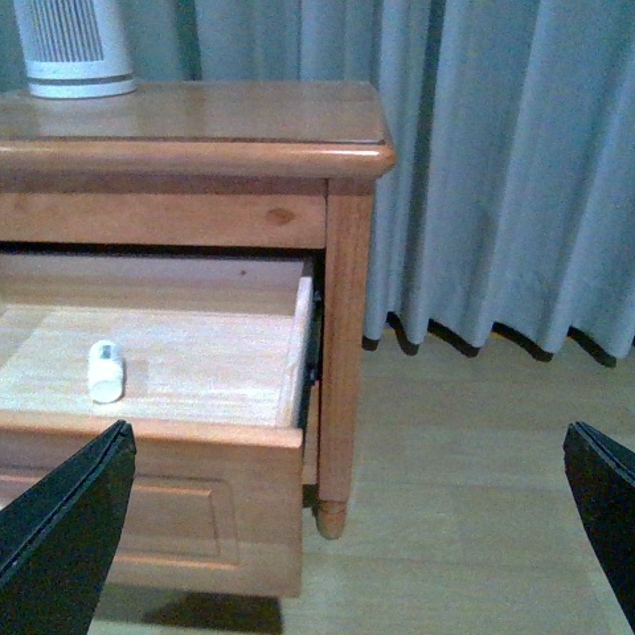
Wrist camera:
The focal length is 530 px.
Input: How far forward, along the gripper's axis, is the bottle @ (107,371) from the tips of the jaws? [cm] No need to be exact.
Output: approx. 25 centimeters
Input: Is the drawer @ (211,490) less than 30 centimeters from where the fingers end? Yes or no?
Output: yes
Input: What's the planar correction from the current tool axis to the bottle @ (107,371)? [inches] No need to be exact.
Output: 6 inches to the left, then 6 inches down
